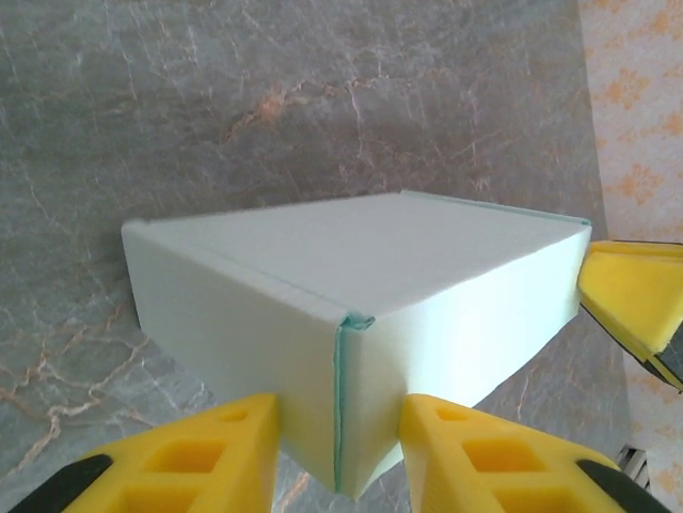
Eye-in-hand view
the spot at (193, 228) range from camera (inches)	5.4
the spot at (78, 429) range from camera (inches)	5.4
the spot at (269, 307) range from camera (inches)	3.5
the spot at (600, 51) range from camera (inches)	24.7
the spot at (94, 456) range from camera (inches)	2.5
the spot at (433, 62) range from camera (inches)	12.1
